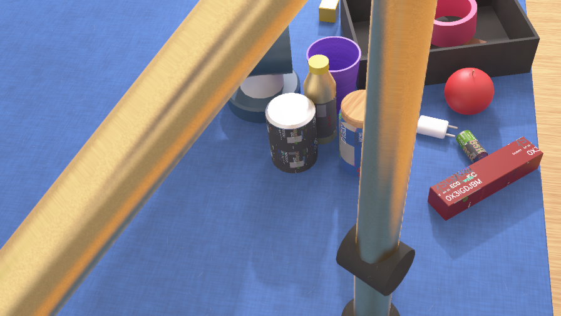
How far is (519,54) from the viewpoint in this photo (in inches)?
40.63

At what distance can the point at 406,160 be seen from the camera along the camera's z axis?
50.9 cm

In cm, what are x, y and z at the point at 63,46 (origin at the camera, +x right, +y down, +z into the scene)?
(-43.2, -22.1, 121.9)

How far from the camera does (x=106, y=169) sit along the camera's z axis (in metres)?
0.30

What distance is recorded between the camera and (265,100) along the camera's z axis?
1.02 metres

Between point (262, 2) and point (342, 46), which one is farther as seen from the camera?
point (342, 46)

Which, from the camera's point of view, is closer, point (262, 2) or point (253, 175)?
point (262, 2)

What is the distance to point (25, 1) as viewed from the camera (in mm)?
1334

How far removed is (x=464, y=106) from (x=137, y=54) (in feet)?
2.03

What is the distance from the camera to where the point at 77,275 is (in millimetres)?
307

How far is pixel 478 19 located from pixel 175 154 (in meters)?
0.99

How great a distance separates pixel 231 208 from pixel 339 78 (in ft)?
0.86

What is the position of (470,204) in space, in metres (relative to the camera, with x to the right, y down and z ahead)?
(0.275, 0.067, 0.887)

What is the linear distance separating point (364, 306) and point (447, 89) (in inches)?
17.41

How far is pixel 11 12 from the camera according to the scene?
1.31 metres

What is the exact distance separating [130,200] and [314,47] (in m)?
0.74

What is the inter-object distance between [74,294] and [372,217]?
1.607 feet

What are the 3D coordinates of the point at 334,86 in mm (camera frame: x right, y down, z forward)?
(80, -107, 921)

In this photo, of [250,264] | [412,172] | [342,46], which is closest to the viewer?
[250,264]

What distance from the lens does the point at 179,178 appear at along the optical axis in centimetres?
97.4

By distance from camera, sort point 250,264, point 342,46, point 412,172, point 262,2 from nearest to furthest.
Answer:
point 262,2 → point 250,264 → point 412,172 → point 342,46

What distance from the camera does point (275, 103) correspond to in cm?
91.0
